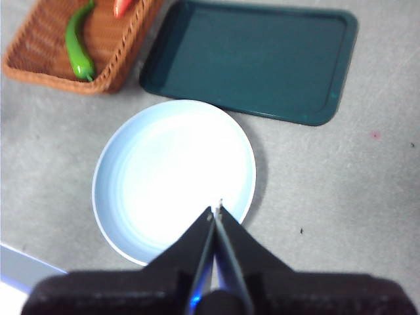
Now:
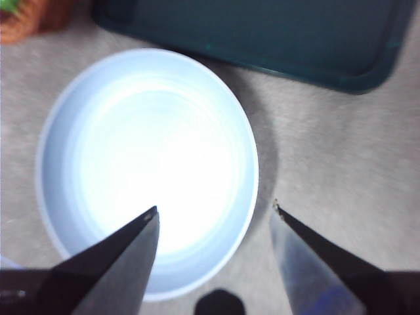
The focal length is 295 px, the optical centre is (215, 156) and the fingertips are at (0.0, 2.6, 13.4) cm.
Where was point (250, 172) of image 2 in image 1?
[249, 174]
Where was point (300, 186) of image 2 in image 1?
[283, 185]
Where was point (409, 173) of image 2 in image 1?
[352, 171]
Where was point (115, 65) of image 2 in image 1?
[158, 110]
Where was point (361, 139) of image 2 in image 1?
[321, 152]
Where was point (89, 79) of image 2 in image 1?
[140, 118]
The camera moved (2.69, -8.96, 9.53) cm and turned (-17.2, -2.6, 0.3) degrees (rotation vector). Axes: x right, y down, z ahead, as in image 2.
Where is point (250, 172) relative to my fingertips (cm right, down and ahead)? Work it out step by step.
Match in image 1: (249, 174)
Lens distortion: small
Corrected for the turn = (249, 174) rotated by (17.2, 2.6, -0.3) degrees = (264, 84)
Disparity in y = 84 − 172 = -88 px
Pixels from centre = 84 − 156 = -72 px
Depth = (focal length × move down − pixels from centre × move ahead) / disparity = (295 × (-8.96) − (-72) × 9.53) / (-88) = (-2643.2 − (-686.16)) / (-88) = -1957.04 / (-88) = 22.2 cm
Right of the camera = (x − centre x) × depth / focal length = (250 − 215) × 22.2 / 295 = 2.6 cm
Down from the camera = (y − centre y) × depth / focal length = (172 − 156) × 22.2 / 295 = 1.2 cm
Offset = (right, down, depth) − fingertips = (2.6, 1.2, 22.2) − (0.0, 2.6, 13.4) = (2.6, -1.4, 8.8) cm
Is that point where the fingertips would close? no
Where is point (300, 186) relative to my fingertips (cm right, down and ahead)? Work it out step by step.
Match in image 1: (283, 185)
Lens distortion: small
Corrected for the turn = (283, 185) rotated by (17.2, 2.6, -0.3) degrees = (298, 95)
Disparity in y = 95 − 186 = -91 px
Pixels from centre = 95 − 156 = -61 px
Depth = (focal length × move down − pixels from centre × move ahead) / disparity = (295 × (-8.96) − (-61) × 9.53) / (-91) = (-2643.2 − (-581.33)) / (-91) = -2061.87 / (-91) = 22.7 cm
Right of the camera = (x − centre x) × depth / focal length = (300 − 215) × 22.7 / 295 = 6.5 cm
Down from the camera = (y − centre y) × depth / focal length = (186 − 156) × 22.7 / 295 = 2.3 cm
Offset = (right, down, depth) − fingertips = (6.5, 2.3, 22.7) − (0.0, 2.6, 13.4) = (6.5, -0.3, 9.3) cm
Is that point where the fingertips would close? no
